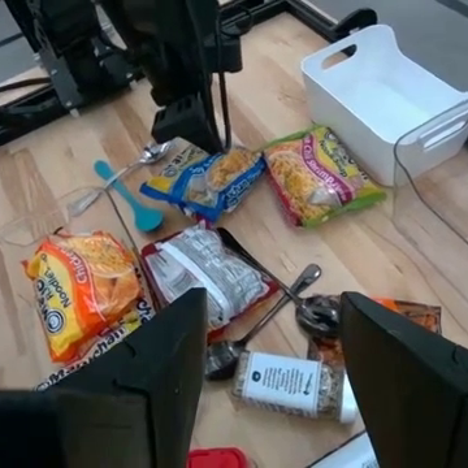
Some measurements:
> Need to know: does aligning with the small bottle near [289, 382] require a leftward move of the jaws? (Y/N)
N
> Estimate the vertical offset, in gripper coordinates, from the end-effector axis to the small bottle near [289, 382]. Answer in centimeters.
down: 19.1 centimeters
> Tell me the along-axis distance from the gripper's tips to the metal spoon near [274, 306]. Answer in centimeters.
approximately 30.0 centimeters
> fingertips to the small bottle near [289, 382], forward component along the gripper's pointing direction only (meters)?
approximately 0.201 meters
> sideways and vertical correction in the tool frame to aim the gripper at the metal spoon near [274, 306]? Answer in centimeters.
right: 2.9 centimeters and down: 17.2 centimeters
